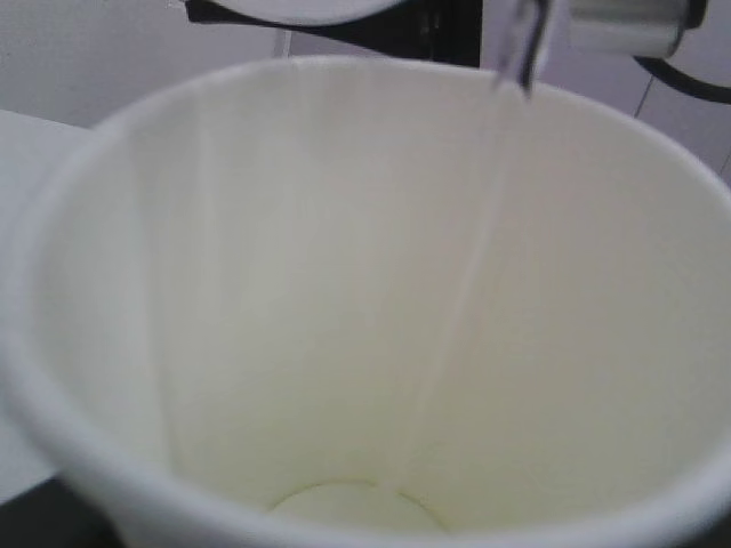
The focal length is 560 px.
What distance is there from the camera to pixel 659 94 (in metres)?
1.280

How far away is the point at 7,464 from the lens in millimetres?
223

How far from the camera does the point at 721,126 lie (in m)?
1.305

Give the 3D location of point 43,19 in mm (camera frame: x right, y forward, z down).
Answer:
(-371, 652, -271)

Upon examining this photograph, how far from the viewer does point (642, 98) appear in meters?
1.276

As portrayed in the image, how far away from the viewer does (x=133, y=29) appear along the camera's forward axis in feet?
2.427

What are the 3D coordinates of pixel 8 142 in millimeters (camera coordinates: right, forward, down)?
(-295, 469, -94)

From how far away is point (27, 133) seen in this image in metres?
0.494

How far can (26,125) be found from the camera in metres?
0.507

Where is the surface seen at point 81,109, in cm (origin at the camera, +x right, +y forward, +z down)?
(-36.4, 72.5, -18.7)

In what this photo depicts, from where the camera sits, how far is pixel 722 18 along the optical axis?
110.0 cm

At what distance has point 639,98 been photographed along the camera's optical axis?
1.282 meters
